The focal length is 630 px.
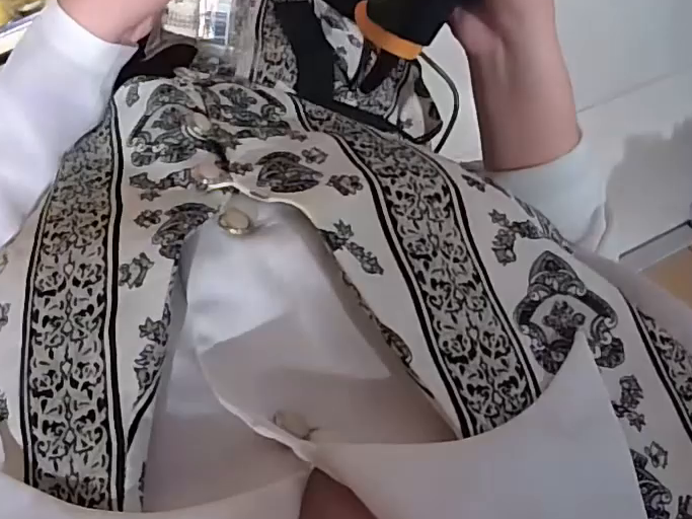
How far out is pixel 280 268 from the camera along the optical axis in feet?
0.700

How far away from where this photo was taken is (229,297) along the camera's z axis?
0.206 metres

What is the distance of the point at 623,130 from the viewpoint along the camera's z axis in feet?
5.243

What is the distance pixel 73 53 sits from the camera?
0.244 metres

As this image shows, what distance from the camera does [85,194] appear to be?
0.763ft

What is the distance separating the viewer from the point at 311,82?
1.176ft

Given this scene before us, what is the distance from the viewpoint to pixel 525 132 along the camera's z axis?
1.062 feet

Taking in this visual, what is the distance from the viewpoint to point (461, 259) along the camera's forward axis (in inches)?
8.66
